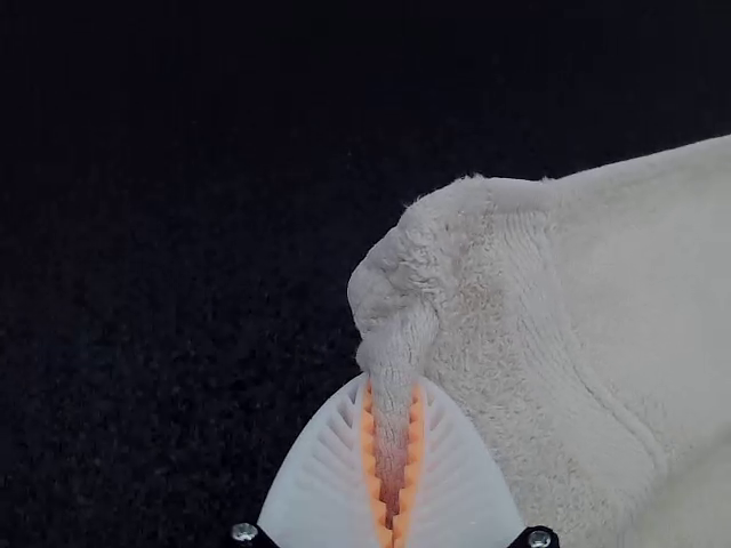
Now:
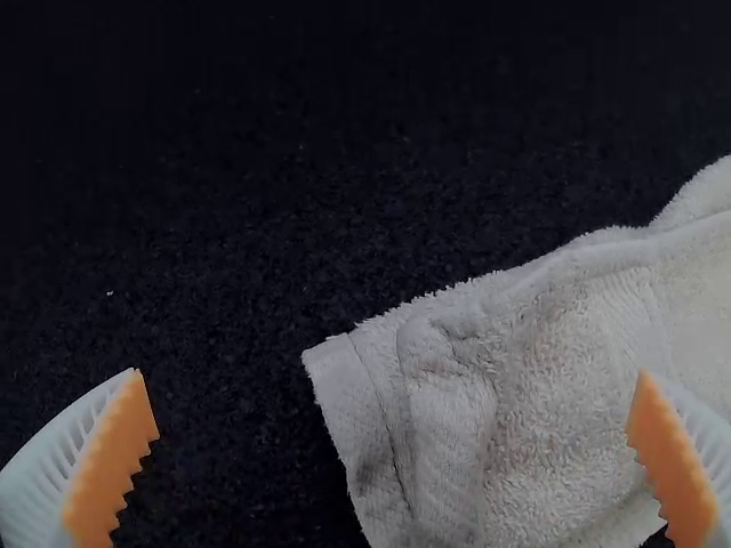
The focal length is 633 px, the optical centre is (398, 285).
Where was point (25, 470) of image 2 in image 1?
on the gripper
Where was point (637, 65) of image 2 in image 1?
out of view
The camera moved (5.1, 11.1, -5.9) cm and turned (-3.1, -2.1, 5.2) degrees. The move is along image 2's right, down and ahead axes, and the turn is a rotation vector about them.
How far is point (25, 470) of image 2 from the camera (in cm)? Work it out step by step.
Match in image 1: it moves with the camera, so can't triangulate
Estimated depth ≈ 7.7 cm
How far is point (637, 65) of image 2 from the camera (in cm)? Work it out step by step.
Match in image 1: out of view, so can't triangulate
Estimated depth ≈ 27.0 cm
